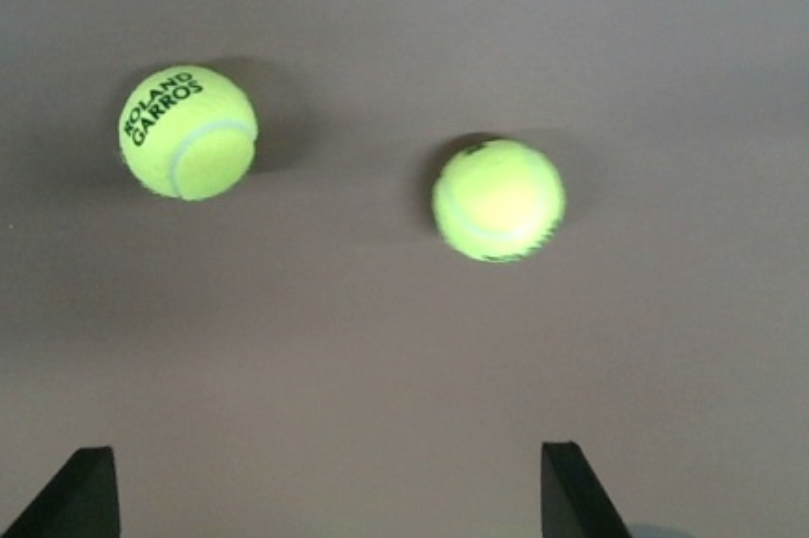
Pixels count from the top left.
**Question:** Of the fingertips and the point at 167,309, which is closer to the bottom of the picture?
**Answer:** The fingertips.

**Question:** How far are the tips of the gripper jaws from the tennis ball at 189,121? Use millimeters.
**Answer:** 214 millimeters.

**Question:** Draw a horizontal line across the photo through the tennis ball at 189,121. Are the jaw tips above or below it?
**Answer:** Below.

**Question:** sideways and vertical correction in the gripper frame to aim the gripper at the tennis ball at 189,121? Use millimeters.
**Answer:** Left by 76 millimeters, up by 73 millimeters.

